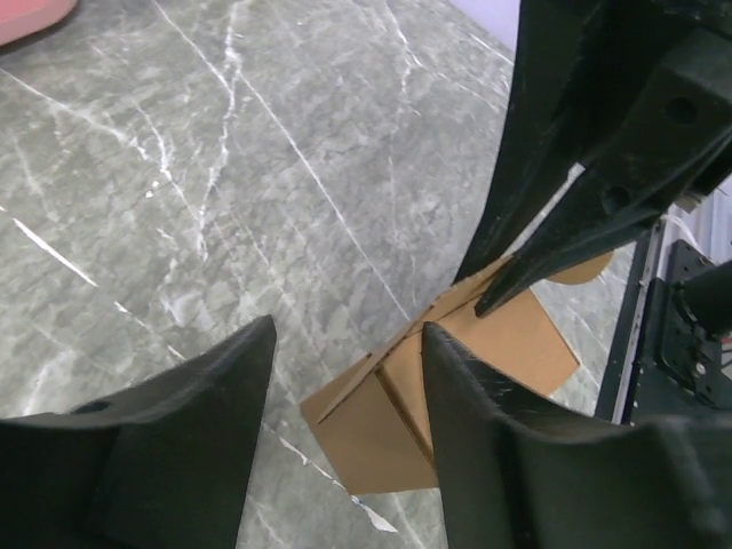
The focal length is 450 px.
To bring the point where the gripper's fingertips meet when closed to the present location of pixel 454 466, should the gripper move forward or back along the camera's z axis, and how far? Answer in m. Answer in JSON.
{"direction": "back", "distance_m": 0.052}

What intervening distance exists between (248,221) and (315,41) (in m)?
0.24

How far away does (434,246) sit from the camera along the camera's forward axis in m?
0.38

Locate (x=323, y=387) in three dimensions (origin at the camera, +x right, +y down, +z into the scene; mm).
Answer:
(-26, 69, 283)

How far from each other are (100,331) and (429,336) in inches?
8.01

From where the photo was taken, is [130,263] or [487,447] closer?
[487,447]

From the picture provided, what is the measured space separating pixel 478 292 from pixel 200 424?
130mm

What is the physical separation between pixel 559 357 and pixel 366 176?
0.23 meters

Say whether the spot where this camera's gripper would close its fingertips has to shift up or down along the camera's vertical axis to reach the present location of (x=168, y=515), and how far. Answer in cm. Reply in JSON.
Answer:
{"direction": "down", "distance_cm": 2.1}

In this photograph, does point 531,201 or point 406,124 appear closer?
point 531,201

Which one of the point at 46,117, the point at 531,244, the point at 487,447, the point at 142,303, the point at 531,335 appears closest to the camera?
the point at 487,447

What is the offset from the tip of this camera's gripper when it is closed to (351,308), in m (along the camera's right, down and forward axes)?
(-0.003, 0.004, 0.169)

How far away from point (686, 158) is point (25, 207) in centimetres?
32.6

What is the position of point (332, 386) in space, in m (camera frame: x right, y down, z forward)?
(-0.018, 0.062, 0.254)

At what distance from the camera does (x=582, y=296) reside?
1.374 feet

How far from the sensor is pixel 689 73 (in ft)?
0.32

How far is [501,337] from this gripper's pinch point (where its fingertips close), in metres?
0.08

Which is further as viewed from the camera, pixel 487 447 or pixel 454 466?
pixel 454 466

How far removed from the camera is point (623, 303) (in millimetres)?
440

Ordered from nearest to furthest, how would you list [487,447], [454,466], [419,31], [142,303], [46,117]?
[487,447], [454,466], [142,303], [46,117], [419,31]

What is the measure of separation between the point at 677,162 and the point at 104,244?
0.29 meters

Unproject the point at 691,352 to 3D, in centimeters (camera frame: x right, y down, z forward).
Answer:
(31.3, 7.2, 42.4)

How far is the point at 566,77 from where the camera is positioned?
0.405 feet

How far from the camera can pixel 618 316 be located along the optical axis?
42.5cm

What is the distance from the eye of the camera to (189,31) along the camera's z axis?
394 millimetres

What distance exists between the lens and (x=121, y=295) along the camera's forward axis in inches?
10.38

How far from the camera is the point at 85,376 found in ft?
0.78
